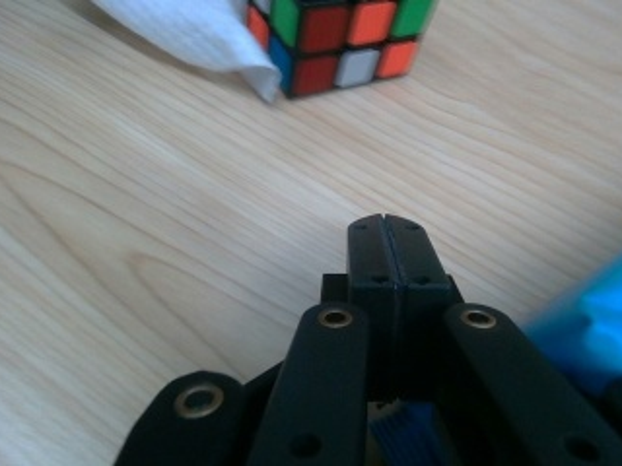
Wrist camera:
Question: Depth-wise, which is further back, point (43, 233) or point (298, 181)?
Answer: The farther one is point (298, 181).

Question: Depth-wise, which is further back, point (4, 428) or the tissue near (191, 33)?
Answer: The farther one is the tissue near (191, 33).

Question: Depth-wise, which is further back, point (28, 366) or point (502, 218)?
Answer: The farther one is point (502, 218).

Question: Depth-wise, which is further back, point (152, 364) or point (232, 109)?
Answer: The farther one is point (232, 109).

Question: What's the as-the-crow-flies distance from the tissue near (191, 33) to point (28, 366)? Roughly is fine.
Answer: Approximately 4 inches.

